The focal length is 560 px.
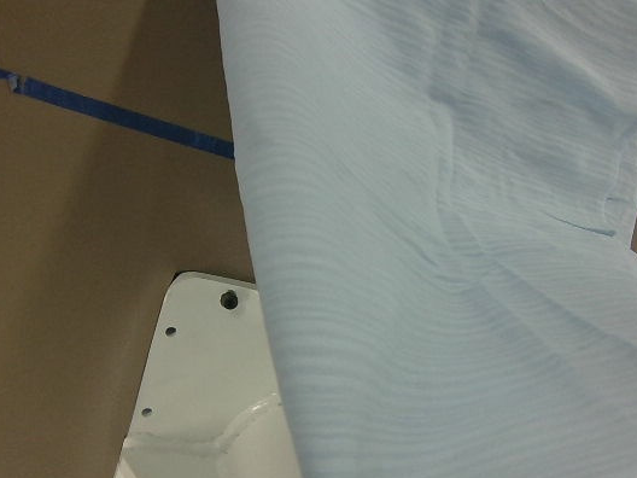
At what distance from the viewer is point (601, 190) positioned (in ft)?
1.415

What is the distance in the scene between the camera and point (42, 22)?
298 millimetres

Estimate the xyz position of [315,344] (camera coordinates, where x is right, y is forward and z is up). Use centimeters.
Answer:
(-0.1, 19.7, -3.7)

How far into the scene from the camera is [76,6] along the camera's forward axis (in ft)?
0.988

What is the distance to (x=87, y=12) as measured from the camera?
0.997 feet

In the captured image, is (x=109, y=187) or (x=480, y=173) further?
(x=480, y=173)

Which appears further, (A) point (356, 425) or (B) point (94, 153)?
(B) point (94, 153)

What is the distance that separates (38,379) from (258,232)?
23.1 centimetres

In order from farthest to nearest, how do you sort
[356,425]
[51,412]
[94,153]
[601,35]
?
[601,35] → [51,412] → [94,153] → [356,425]

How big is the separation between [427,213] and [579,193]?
0.468 ft

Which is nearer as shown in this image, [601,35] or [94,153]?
[94,153]

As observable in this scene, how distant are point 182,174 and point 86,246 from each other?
73 millimetres

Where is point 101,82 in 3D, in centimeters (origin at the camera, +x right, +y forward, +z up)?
(-12.2, 31.5, 8.8)

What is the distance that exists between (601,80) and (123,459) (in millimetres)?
424

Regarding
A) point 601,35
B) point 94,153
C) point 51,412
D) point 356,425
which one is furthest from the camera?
point 601,35

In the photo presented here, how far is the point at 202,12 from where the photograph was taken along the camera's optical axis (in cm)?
32.1

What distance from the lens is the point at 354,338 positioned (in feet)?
0.780

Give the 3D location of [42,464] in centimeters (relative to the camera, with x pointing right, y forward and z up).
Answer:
(-18.4, 36.4, -15.1)

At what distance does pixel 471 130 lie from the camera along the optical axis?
0.383 m

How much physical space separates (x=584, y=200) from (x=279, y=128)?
29.4 cm

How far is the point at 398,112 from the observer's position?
35.3 centimetres

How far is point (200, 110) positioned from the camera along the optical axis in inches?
13.22

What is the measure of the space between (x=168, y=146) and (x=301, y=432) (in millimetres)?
222
